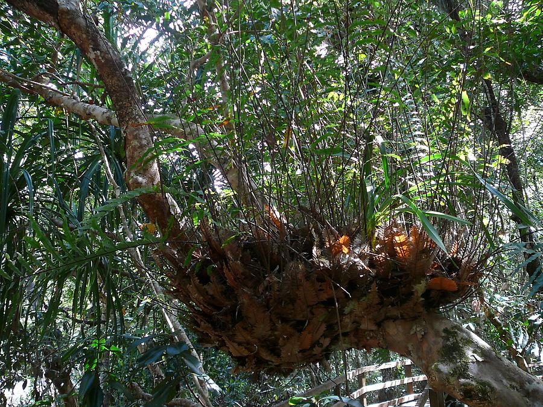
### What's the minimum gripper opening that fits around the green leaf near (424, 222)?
30 mm

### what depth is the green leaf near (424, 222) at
2322 mm

